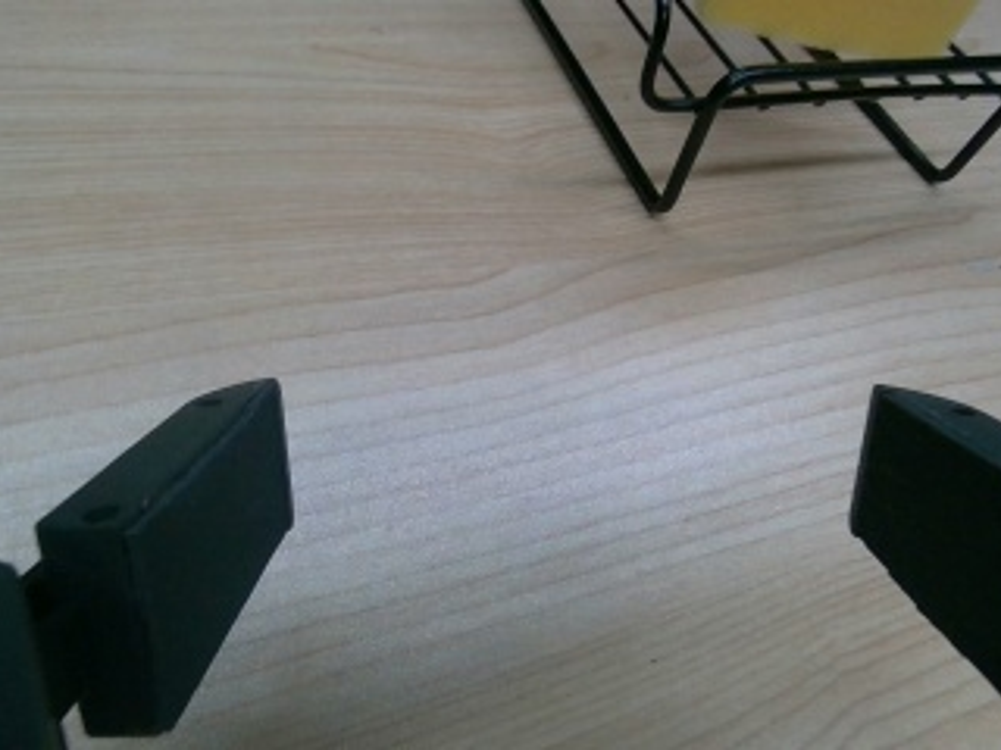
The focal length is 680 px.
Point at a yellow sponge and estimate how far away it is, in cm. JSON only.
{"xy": [893, 39], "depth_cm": 18.1}
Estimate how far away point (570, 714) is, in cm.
11.6
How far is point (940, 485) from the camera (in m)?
0.077
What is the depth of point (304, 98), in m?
0.190
